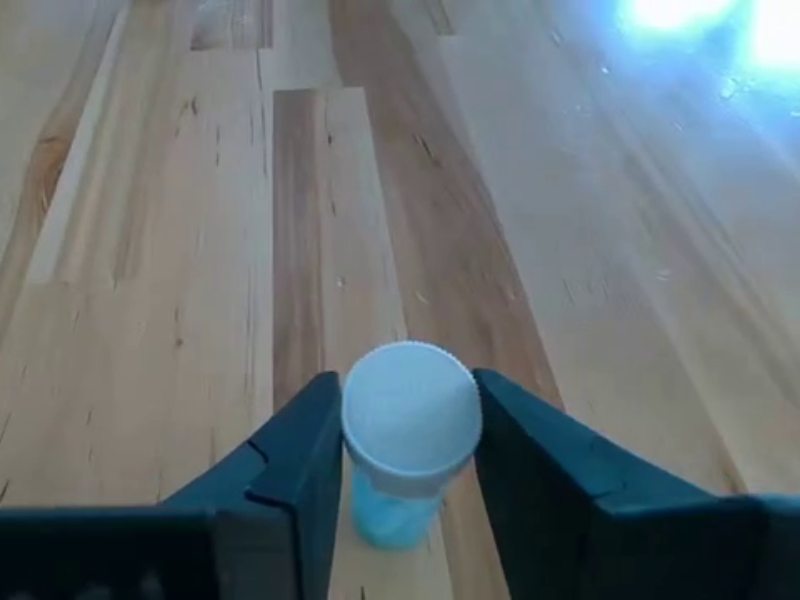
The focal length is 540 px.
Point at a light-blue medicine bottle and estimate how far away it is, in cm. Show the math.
Pixel: (402, 437)
Endpoints: (349, 451), (480, 435)
Size in pixels = sqrt((480 - 349)**2 + (451 - 435)**2) = 132 px
Actual size ~ 2.3 cm
Distance = focal length * actual size / size in pixels = 540 * 2.3 / 132 = 9.4 cm
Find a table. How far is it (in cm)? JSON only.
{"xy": [149, 250], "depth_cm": 19.8}
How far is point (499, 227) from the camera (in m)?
0.208
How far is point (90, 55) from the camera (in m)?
0.276
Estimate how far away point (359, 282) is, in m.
0.190
